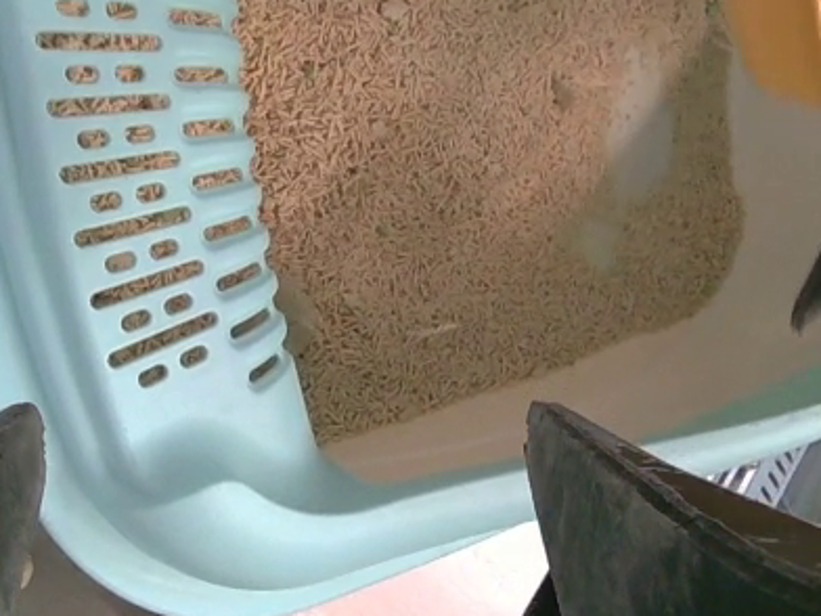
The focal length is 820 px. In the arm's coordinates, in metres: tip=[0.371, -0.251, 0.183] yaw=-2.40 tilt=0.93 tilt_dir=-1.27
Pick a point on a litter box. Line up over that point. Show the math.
Litter box: pixel (197, 499)
Spot straight below the gripper: (166, 383)
Error right in the image ≈ 0.003 m
Error up in the image ≈ -0.027 m
Image right, in the arm's axes = (cos(yaw), sin(yaw)) = (cos(-2.40), sin(-2.40)) = (-0.737, -0.675)
Image up, in the arm's axes = (-sin(yaw), cos(yaw)) = (0.675, -0.737)
Move = error right · image right + error up · image up = 0.003 · (-0.737, -0.675) + (-0.027) · (0.675, -0.737) = (-0.020, 0.018) m
Target = tip + move = (0.371, -0.251) + (-0.020, 0.018) = (0.351, -0.233) m
Length of the move = √((-0.020)² + 0.018²) = 0.027 m
Lined up before the move (within 0.02 m)? 0.027 ≥ 0.02, so no
